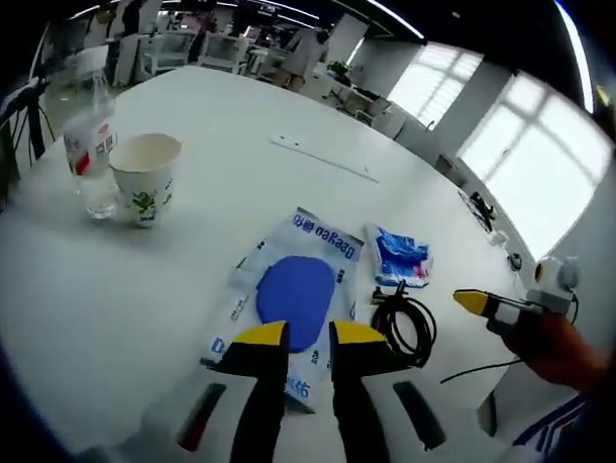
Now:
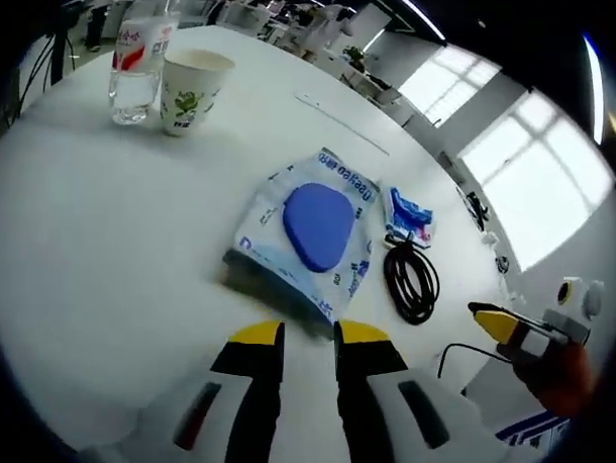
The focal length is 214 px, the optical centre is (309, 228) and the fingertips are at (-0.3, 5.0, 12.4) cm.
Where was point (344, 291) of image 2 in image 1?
[322, 368]
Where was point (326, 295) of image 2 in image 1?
[304, 374]
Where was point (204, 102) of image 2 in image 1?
[160, 196]
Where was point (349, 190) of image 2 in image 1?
[329, 252]
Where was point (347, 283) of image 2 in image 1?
[326, 359]
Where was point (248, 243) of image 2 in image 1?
[222, 343]
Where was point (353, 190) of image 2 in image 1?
[334, 250]
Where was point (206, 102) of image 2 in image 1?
[162, 196]
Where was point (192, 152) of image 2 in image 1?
[162, 242]
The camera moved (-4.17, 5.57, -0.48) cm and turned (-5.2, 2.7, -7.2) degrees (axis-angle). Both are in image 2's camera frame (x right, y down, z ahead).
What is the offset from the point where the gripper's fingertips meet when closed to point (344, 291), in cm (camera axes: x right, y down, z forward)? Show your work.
Match in image 1: (322, 368)
Lens distortion: too large to triangulate
Estimated depth ~ 18.5 cm
Right of the camera ~ 3.2 cm
Down from the camera ~ 5.7 cm
From the fingertips = (right, down, depth) - fingertips = (3.2, 5.7, 18.5) - (-0.3, 5.0, 12.4) = (3.5, 0.7, 6.1) cm
Between the fingers? no
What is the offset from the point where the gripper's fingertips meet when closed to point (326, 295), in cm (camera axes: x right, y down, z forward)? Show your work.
Match in image 1: (304, 374)
Lens distortion: too large to triangulate
Estimated depth ~ 17.2 cm
Right of the camera ~ 1.4 cm
Down from the camera ~ 5.6 cm
From the fingertips = (right, down, depth) - fingertips = (1.4, 5.6, 17.2) - (-0.3, 5.0, 12.4) = (1.7, 0.6, 4.8) cm
Between the fingers? no
